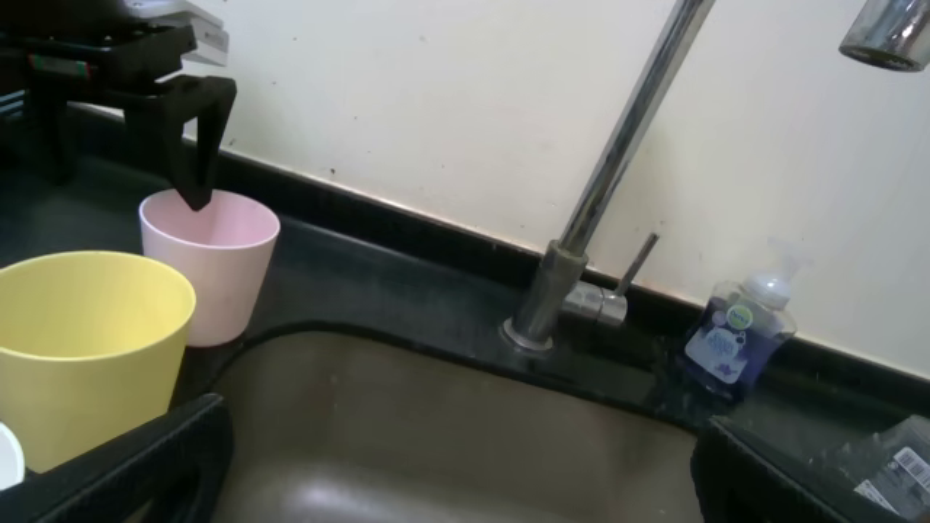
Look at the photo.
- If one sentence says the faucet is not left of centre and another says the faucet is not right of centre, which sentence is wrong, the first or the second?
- the second
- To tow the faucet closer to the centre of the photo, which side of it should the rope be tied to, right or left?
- left
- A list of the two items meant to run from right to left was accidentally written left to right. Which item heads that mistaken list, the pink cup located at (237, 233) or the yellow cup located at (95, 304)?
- the yellow cup
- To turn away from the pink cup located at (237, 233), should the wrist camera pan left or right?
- right
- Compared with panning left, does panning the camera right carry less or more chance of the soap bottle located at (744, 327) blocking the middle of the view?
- more
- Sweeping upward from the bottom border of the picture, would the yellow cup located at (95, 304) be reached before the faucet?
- yes
